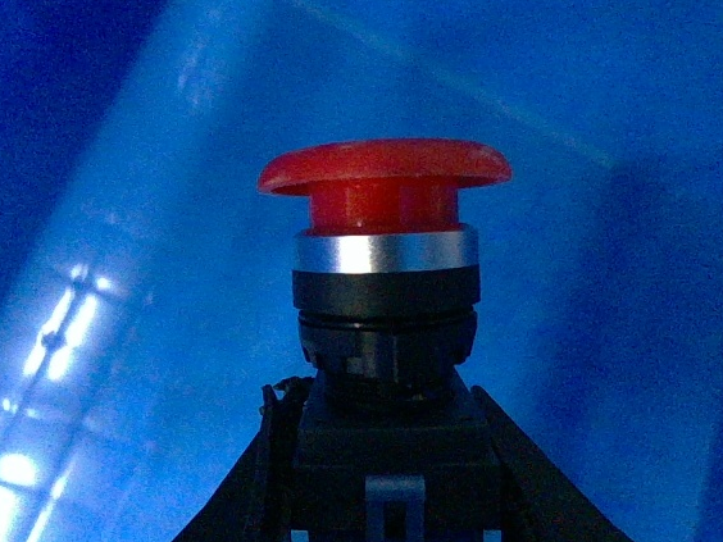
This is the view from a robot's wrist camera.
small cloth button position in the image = Not in the image
red button position in the image = 383,190
deeper of the point at 157,455 and the point at 445,401 = The point at 157,455
